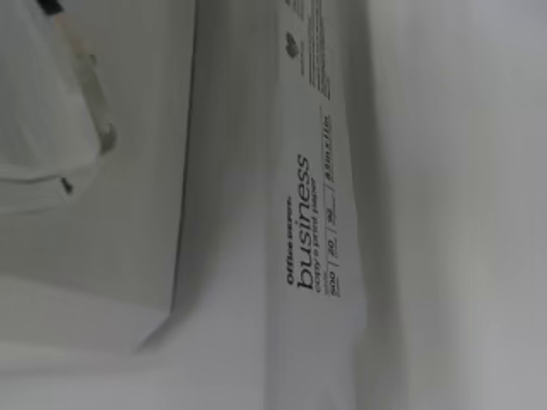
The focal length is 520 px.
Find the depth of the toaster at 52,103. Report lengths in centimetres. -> 11.1 cm
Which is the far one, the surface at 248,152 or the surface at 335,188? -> the surface at 335,188
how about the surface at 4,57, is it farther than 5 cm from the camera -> yes
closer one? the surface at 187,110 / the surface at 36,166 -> the surface at 36,166
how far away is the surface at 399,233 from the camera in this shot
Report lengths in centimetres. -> 17.1 cm
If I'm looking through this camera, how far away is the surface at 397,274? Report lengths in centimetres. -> 16.7 cm
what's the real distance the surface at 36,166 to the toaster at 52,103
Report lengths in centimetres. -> 1.5 cm
